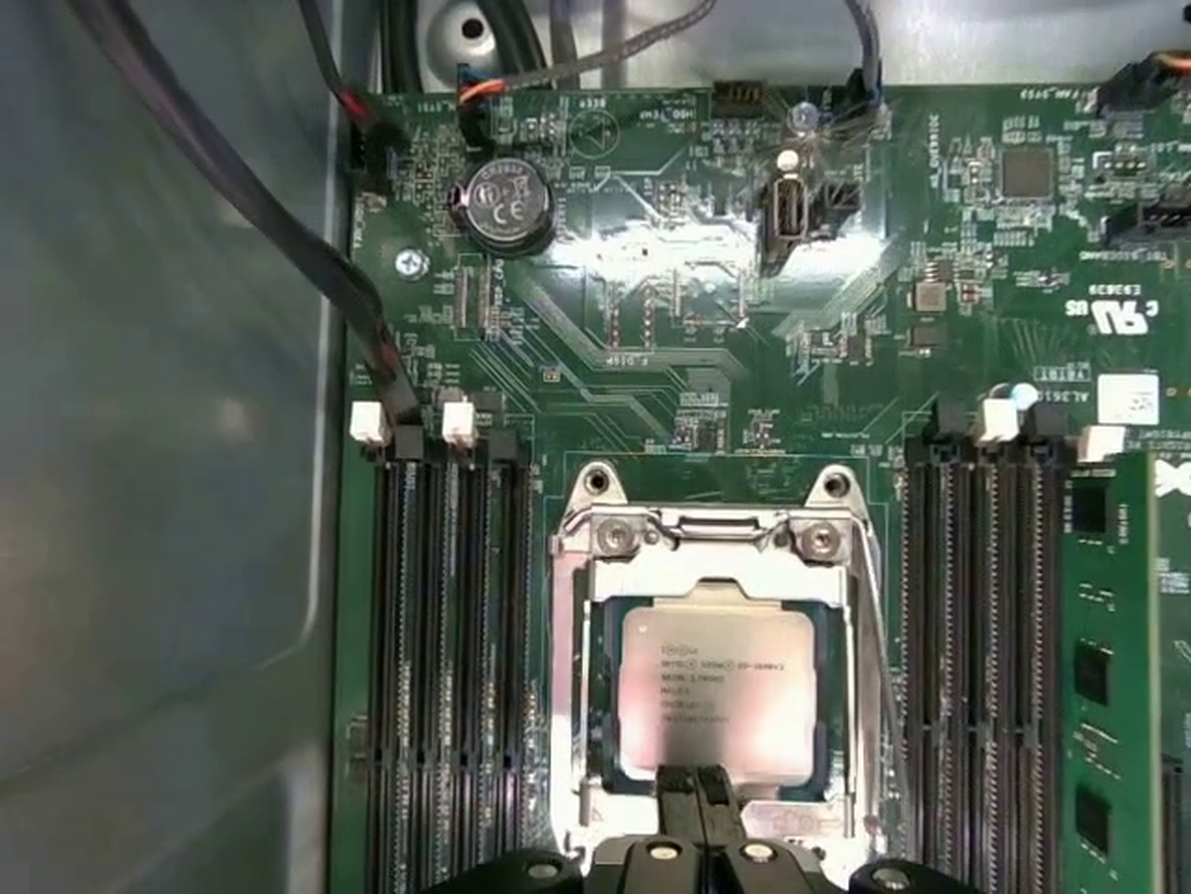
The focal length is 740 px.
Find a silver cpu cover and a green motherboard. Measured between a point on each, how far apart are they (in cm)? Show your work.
Silver cpu cover: pixel (721, 606), depth ≈ 16.5 cm
Green motherboard: pixel (646, 345), depth ≈ 17.6 cm
Gap across the image ≈ 6.2 cm
Depth gap = 17.6 − 16.5 = 1.1 cm
Straight-line distance = √(gap across the image² + depth gap²) = √(6.2² + 1.1²) = 6.3 cm
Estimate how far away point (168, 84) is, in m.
0.095
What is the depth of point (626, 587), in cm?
16.7
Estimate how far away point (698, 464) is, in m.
0.174
